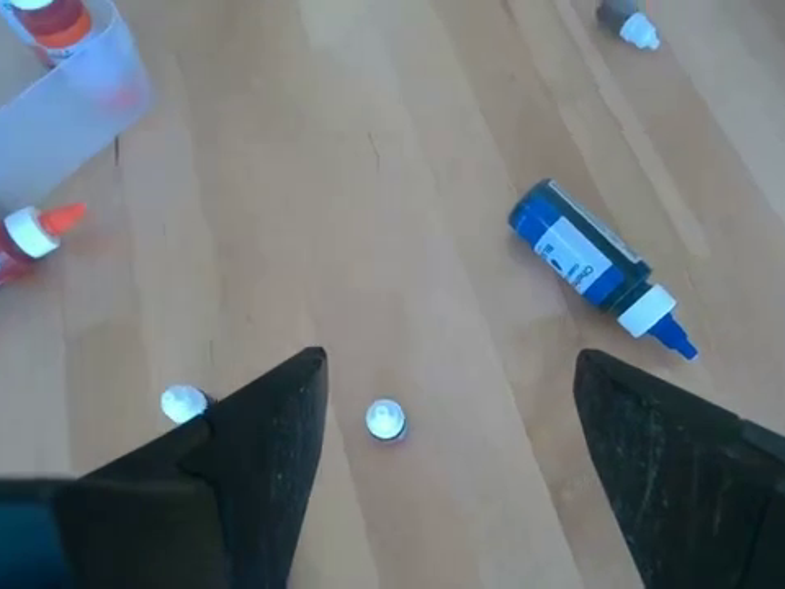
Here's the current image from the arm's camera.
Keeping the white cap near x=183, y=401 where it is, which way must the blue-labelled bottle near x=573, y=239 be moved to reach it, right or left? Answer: Left.
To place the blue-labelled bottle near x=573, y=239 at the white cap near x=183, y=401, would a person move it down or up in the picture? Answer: Down.
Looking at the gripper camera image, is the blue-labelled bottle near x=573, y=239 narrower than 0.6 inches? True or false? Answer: False.
